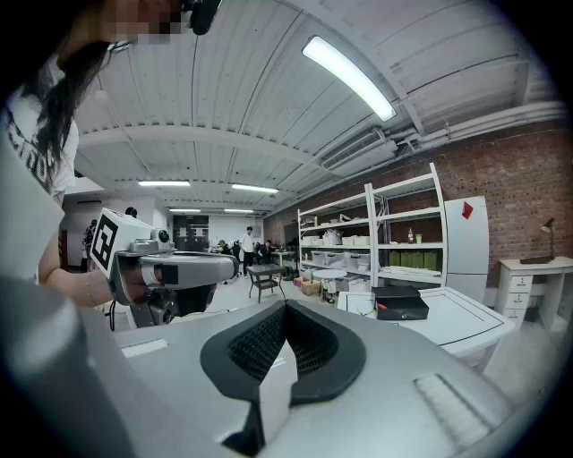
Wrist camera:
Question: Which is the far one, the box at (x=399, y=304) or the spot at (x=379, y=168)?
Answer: The spot at (x=379, y=168)

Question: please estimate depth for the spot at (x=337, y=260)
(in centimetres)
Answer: 251 cm

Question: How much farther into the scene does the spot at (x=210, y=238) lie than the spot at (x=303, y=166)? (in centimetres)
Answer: 241 cm

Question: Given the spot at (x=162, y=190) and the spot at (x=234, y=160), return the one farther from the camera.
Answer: The spot at (x=162, y=190)

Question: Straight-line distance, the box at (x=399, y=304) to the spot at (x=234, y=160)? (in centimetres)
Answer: 336 cm

